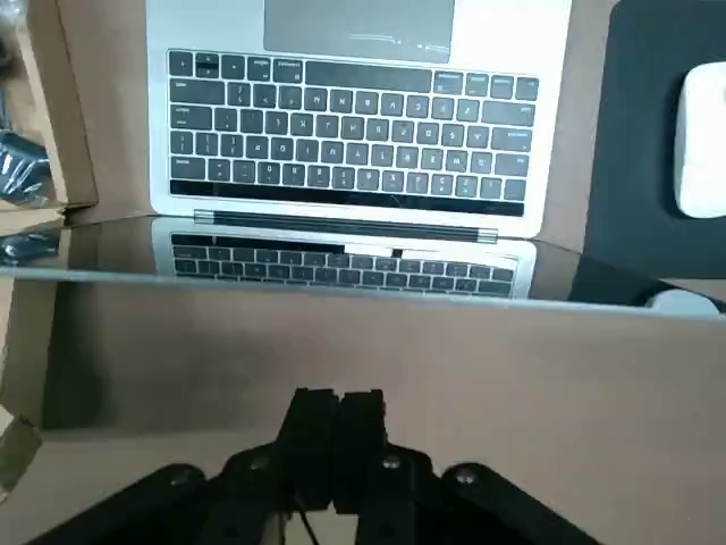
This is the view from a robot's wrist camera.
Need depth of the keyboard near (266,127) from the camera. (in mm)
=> 328 millimetres.
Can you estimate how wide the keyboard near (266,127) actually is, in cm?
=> 10.1 centimetres.
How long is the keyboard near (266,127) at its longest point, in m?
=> 0.273 metres.
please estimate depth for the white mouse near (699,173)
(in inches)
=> 12.7 inches.
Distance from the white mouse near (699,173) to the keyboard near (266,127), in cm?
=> 32.4 centimetres.
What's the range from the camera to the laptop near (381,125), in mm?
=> 328 millimetres.
